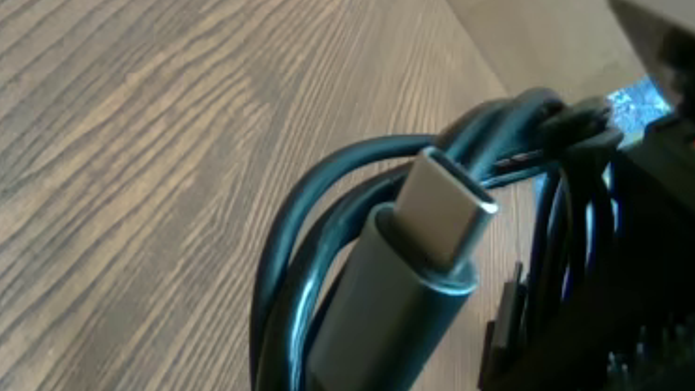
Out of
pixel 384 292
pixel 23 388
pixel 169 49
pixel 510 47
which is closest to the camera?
pixel 384 292

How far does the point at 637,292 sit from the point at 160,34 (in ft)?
0.884

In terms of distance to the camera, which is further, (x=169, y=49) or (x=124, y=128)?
(x=169, y=49)

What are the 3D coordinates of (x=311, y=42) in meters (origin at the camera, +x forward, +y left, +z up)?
(0.467, 0.028, 0.116)

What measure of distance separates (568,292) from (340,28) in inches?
16.08

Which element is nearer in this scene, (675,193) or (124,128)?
(675,193)

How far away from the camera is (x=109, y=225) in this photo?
0.240 m

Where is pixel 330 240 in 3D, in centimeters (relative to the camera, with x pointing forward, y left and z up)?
(8.5, 0.2, -0.6)

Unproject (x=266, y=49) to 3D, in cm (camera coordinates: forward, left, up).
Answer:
(40.6, 5.4, 9.6)

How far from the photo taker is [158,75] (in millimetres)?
306

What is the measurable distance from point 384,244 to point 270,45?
1.170ft

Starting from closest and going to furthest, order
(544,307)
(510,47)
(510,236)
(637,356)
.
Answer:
1. (637,356)
2. (544,307)
3. (510,236)
4. (510,47)

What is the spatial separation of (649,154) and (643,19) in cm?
5.1

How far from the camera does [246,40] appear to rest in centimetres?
39.0

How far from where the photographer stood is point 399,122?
536mm

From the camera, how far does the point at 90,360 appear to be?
0.682 feet

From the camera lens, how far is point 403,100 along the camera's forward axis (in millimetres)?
567

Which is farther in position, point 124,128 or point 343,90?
point 343,90

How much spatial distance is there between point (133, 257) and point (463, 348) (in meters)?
0.280

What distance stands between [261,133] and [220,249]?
95mm

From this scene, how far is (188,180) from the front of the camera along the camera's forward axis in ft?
0.952

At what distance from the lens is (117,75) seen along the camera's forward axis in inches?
11.13

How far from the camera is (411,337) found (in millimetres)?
77
